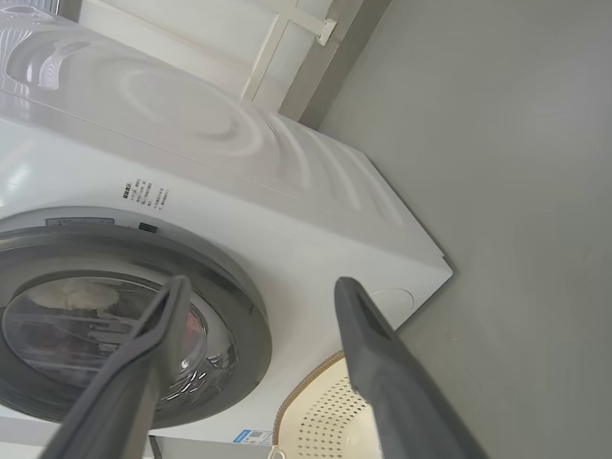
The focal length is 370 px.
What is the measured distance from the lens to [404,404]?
0.071 meters

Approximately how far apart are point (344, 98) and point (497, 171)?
0.681 m

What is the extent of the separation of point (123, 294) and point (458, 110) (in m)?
0.693

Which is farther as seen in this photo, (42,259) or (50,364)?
(50,364)

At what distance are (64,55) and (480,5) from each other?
77.8 centimetres

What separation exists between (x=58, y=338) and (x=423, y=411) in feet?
2.123

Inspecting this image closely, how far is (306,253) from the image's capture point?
0.512 metres

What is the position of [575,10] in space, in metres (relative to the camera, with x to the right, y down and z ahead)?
(0.398, -0.324, 0.611)

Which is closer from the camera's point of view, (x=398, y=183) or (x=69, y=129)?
(x=69, y=129)

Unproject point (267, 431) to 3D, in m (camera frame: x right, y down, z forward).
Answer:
(-0.088, 0.472, 0.813)

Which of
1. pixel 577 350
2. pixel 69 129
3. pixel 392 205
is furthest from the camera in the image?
pixel 392 205

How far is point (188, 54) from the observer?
1.226 meters

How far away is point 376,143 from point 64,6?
1.033 metres

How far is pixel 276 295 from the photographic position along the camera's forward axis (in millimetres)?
552

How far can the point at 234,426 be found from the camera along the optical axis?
77.6 centimetres

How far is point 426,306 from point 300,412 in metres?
0.309

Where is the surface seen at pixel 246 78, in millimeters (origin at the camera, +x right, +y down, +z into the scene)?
(-214, -532, 1320)

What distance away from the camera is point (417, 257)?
58.4 centimetres

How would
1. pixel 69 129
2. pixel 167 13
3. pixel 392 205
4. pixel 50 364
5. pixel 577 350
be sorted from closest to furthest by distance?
pixel 69 129, pixel 577 350, pixel 50 364, pixel 392 205, pixel 167 13

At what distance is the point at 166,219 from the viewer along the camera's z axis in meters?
0.437

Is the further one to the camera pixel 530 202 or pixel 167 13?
pixel 167 13

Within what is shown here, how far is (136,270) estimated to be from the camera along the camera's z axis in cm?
42.1

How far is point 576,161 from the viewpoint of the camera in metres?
0.539
